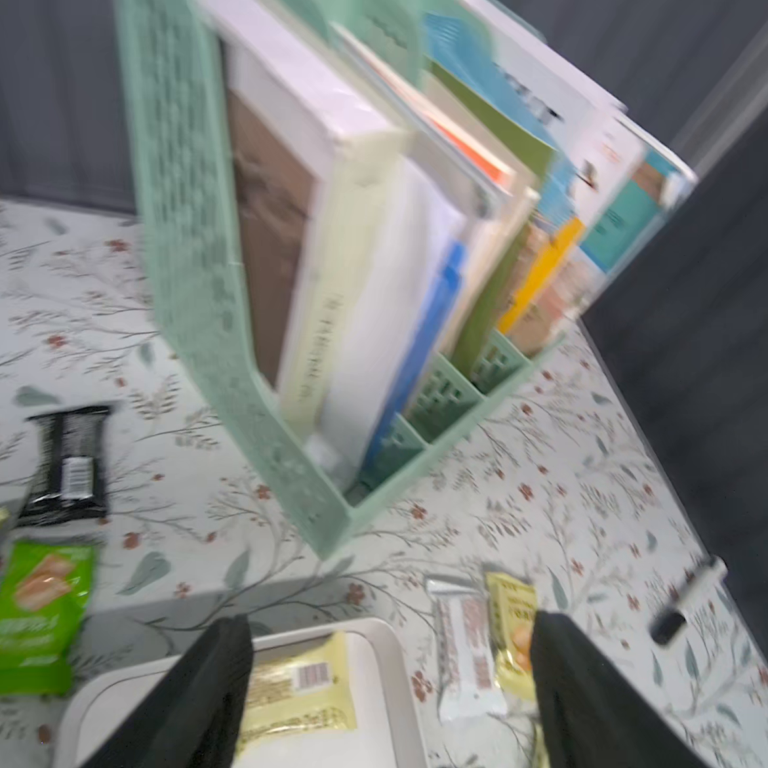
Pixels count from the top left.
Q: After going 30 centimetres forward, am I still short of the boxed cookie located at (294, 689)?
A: nope
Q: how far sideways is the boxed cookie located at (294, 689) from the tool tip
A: left 5.7 centimetres
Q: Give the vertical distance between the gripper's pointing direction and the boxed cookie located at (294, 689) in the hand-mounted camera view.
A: down 19.9 centimetres
